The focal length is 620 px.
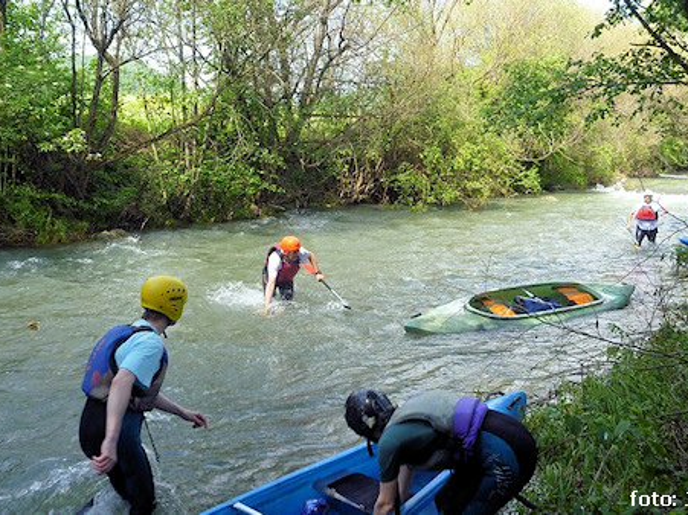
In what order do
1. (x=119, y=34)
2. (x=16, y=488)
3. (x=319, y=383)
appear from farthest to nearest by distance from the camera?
(x=119, y=34) → (x=319, y=383) → (x=16, y=488)

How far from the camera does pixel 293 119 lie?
1991 centimetres

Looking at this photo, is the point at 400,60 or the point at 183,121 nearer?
the point at 183,121

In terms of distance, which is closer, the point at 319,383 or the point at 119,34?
the point at 319,383

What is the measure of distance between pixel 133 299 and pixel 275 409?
17.5 ft

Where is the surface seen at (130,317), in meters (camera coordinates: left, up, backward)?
(3.28, -0.92, -9.55)

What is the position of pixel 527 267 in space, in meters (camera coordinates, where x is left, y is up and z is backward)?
(-3.90, -0.21, -13.13)

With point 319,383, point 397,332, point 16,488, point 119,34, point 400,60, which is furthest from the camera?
point 400,60

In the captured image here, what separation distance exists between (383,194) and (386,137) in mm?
2493

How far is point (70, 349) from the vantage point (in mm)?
8010

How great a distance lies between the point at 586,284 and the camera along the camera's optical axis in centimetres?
982

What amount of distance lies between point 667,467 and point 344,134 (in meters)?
18.4

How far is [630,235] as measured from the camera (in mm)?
16754

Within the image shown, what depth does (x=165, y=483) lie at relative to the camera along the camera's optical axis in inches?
191

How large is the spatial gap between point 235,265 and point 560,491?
406 inches

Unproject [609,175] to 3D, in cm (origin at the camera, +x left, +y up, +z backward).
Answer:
(-1308, 402, -3031)

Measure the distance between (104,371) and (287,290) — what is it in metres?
6.66

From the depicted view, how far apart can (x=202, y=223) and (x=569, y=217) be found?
12.0 m

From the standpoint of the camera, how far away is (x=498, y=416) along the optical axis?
10.1 feet

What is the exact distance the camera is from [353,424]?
326 cm

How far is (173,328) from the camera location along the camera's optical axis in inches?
345

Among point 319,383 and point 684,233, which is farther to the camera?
point 684,233

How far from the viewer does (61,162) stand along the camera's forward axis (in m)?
15.5
